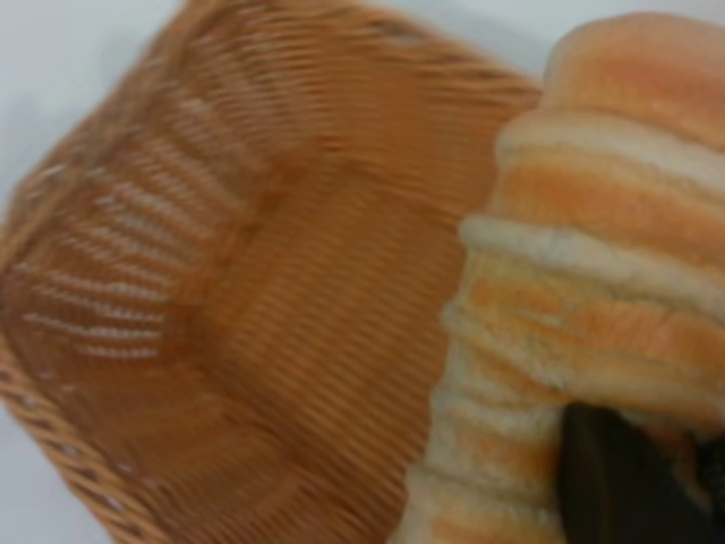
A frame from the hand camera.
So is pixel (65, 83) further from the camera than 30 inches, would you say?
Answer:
No.
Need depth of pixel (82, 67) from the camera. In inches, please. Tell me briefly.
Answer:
About 15.9 inches.
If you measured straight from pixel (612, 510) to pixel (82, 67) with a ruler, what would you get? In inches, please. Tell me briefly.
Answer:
Close to 15.7 inches.
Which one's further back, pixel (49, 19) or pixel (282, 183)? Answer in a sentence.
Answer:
Pixel (49, 19) sits farther back.
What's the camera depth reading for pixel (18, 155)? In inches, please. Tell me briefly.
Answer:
Roughly 15.6 inches from the viewpoint.
